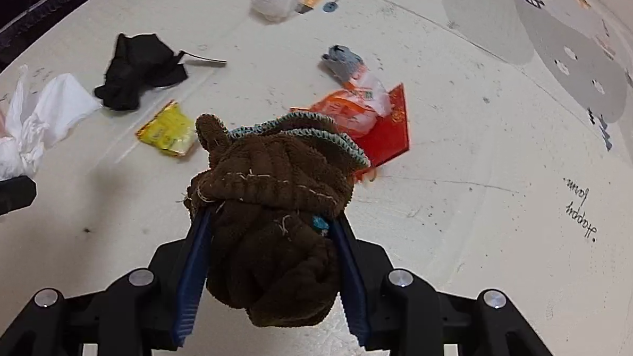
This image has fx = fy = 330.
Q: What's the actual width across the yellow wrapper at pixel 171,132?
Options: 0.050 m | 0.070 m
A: 0.050 m
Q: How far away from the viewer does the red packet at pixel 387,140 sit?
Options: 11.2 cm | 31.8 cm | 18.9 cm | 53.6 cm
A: 31.8 cm
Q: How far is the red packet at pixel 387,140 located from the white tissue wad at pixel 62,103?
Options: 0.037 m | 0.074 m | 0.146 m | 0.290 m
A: 0.290 m
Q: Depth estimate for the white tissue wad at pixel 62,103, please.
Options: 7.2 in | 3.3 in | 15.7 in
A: 7.2 in
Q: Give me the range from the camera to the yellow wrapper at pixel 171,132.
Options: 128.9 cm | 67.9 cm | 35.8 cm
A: 35.8 cm
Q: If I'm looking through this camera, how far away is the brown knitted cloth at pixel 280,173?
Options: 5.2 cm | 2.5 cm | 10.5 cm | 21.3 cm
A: 10.5 cm
